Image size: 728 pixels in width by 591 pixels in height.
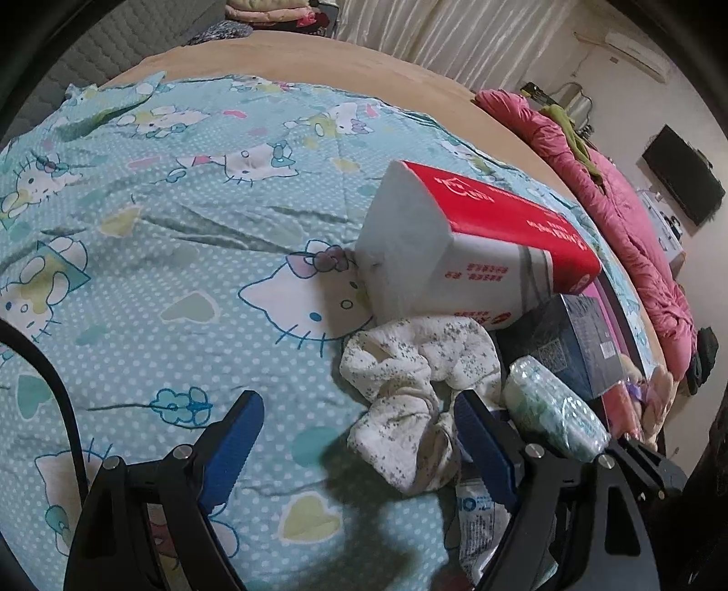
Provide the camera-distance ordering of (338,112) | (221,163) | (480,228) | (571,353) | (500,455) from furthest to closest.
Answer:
(338,112)
(221,163)
(571,353)
(480,228)
(500,455)

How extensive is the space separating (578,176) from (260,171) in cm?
98.3

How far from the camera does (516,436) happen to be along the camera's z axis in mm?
77

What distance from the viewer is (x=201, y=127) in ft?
0.697

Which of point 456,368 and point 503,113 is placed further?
point 503,113

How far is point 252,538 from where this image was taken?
0.086 meters

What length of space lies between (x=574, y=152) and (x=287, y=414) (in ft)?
3.984

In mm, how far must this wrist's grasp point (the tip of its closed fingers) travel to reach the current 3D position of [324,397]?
18

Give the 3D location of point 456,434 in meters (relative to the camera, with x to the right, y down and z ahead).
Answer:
(0.043, 0.053, 0.114)

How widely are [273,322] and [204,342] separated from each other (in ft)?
0.127

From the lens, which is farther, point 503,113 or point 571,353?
point 503,113

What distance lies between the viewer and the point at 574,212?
1.702 feet

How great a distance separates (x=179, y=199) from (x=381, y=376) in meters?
0.175

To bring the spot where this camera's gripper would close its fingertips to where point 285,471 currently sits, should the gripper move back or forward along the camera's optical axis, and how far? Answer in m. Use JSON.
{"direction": "back", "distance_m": 0.023}

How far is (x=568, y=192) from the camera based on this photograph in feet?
2.100

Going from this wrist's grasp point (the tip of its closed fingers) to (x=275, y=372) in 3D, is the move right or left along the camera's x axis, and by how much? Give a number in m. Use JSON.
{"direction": "left", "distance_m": 0.041}

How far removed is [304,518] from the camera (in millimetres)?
100

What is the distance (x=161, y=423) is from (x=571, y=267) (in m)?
0.248

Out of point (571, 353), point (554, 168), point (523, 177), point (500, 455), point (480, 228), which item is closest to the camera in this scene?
point (500, 455)

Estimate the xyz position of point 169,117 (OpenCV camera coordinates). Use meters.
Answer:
(-0.227, -0.237, 0.206)

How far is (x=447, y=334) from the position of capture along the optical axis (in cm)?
14.2

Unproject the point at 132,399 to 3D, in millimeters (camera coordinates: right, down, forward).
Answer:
(-104, 37, 91)

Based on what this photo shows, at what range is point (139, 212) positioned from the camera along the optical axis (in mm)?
133

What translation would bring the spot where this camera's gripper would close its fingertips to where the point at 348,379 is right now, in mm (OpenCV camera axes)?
(-6, -4, 5)

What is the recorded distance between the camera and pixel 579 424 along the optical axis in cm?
10.5

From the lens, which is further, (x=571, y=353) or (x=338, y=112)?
(x=338, y=112)

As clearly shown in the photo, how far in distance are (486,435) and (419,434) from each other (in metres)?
0.035
